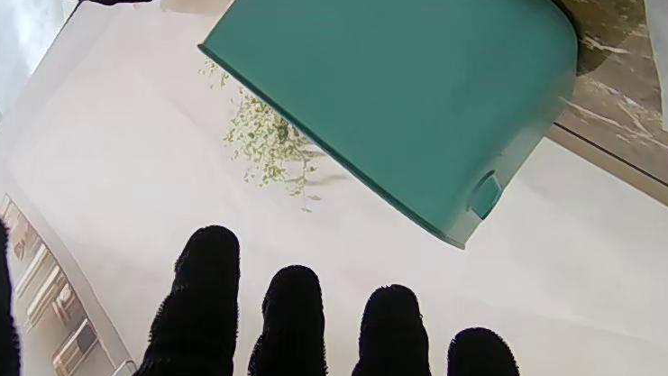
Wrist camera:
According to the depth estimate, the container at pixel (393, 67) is 12.4 inches from the camera.
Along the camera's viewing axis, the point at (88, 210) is 34.7 inches out.
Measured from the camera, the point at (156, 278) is 30.7 inches away.
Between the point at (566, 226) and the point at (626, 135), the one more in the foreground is the point at (626, 135).
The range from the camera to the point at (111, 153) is 35.1 inches.
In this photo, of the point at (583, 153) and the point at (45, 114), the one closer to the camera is the point at (583, 153).
